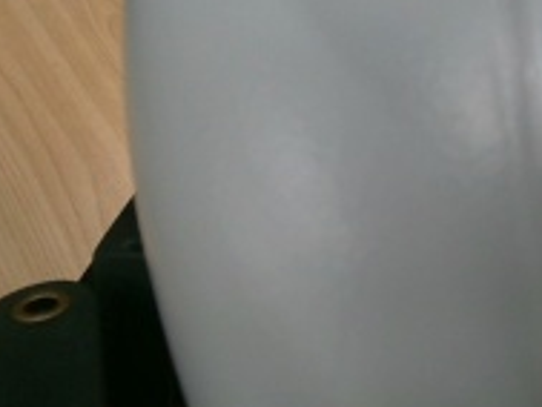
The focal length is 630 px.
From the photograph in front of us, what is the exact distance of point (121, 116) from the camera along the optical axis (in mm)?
326

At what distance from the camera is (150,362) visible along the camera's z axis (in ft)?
0.279

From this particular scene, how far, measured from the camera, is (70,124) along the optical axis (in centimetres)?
32.5

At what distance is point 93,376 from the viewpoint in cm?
6.9

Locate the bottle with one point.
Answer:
(486, 196)

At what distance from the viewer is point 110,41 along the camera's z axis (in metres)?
0.354

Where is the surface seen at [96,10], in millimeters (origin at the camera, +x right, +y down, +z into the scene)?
(-101, -113, 366)

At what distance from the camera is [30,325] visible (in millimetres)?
77

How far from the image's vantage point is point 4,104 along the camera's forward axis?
1.089 feet

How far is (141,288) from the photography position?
86mm
